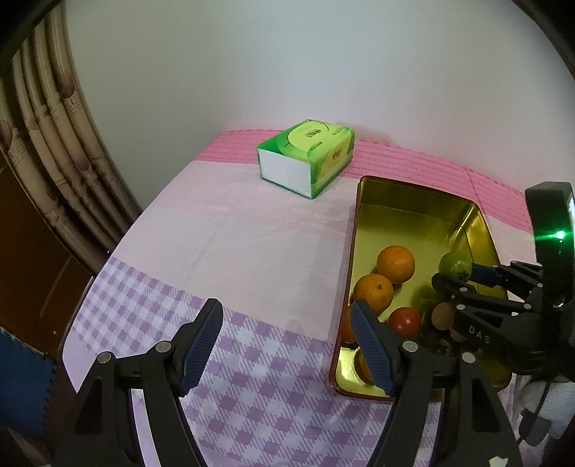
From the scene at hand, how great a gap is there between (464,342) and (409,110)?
0.391 meters

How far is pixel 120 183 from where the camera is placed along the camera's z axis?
0.788 meters

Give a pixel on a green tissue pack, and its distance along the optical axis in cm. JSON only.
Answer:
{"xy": [306, 162], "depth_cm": 25.5}

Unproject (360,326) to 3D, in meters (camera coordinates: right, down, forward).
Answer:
(0.035, 0.039, 0.095)

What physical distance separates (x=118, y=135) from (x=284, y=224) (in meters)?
0.799

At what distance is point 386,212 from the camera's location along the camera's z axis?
0.265m

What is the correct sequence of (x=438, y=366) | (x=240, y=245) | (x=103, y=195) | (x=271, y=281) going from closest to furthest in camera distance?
(x=438, y=366) < (x=271, y=281) < (x=240, y=245) < (x=103, y=195)

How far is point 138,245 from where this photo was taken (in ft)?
0.875

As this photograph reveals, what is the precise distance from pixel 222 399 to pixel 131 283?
181 millimetres

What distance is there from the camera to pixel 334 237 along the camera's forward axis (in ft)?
0.822

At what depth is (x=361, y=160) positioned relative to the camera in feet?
1.163

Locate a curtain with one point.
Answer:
[54,151]

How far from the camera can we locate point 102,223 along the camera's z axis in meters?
0.727

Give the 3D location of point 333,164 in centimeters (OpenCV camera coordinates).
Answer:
(6.7, -11.3, 29.4)

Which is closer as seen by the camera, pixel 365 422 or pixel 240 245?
pixel 365 422

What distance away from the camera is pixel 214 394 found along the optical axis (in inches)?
6.02

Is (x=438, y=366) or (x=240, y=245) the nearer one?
(x=438, y=366)

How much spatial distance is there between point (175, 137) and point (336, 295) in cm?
61.5

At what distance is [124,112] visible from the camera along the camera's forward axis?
1.610 feet

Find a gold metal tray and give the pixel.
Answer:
[356, 252]
